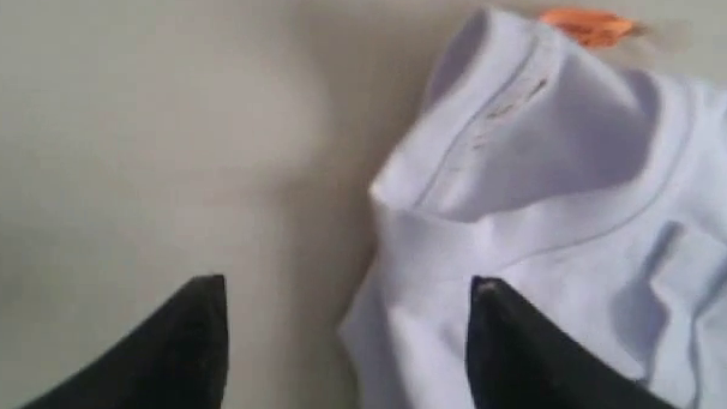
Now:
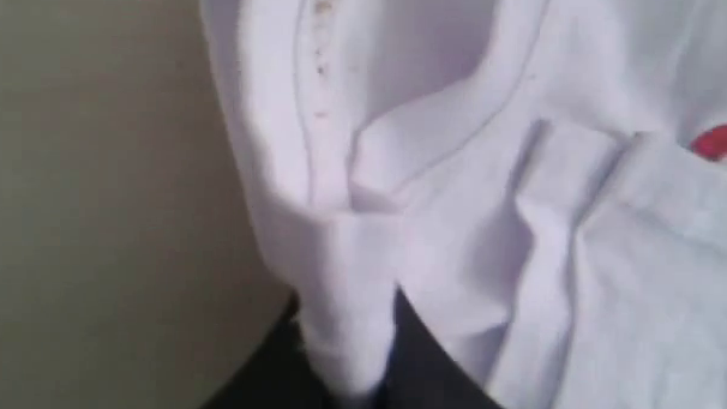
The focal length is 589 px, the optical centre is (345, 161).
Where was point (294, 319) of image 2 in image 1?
on the gripper
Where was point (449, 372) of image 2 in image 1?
on the gripper
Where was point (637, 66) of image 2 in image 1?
out of view
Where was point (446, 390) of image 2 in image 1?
on the gripper
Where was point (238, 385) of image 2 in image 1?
on the gripper
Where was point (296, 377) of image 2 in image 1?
on the gripper
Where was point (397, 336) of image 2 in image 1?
on the gripper
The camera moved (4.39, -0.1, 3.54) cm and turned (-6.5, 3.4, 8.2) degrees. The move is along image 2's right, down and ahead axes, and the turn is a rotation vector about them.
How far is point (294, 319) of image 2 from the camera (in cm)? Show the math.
In image 1: it moves with the camera, so can't triangulate
Estimated depth ≈ 9.6 cm
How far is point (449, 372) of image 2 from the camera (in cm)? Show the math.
In image 1: it moves with the camera, so can't triangulate
Estimated depth ≈ 8.1 cm
